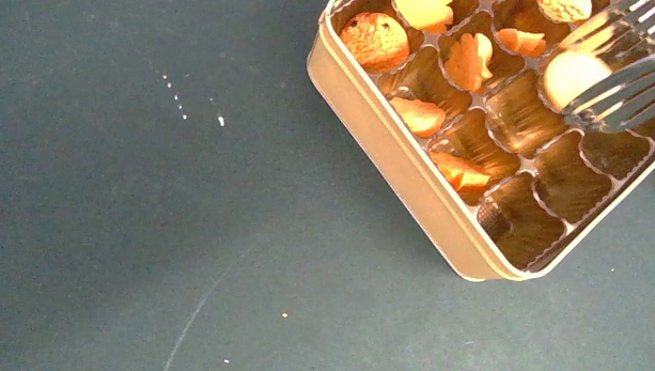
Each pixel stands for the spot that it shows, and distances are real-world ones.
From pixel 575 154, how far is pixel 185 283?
0.760 feet

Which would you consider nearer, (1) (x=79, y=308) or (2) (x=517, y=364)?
(1) (x=79, y=308)

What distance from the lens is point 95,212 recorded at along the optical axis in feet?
0.819

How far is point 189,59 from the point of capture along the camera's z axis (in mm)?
277

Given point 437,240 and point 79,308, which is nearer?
point 79,308

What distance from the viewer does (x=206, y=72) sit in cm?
27.7

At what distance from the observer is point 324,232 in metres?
0.270

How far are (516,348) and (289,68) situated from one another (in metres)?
0.220

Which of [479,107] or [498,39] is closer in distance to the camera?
[479,107]

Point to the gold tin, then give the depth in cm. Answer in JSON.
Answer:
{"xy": [402, 168], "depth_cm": 25.4}

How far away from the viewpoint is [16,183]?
24.6 centimetres

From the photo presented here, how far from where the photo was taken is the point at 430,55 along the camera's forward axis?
254 millimetres

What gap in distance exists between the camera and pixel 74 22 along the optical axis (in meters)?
0.268

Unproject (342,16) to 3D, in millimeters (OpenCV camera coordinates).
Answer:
(8, -93, 256)

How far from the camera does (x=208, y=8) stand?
0.938ft

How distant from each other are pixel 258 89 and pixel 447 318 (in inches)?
6.97

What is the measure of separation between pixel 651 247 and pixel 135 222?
13.16 inches

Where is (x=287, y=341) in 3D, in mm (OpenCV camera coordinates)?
(-21, 85, 254)
